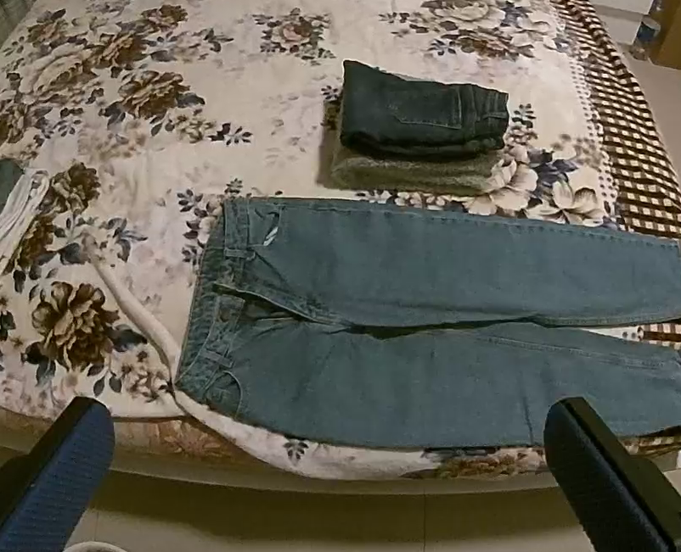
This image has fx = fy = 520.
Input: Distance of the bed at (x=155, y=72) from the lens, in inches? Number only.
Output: 38.7
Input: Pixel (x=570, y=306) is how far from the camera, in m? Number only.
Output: 0.719
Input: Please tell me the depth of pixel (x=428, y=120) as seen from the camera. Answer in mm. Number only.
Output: 770
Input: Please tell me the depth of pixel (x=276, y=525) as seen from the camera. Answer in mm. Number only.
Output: 961
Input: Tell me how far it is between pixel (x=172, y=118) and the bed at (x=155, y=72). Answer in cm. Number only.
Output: 16.4
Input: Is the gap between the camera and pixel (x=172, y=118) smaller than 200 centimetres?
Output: Yes.
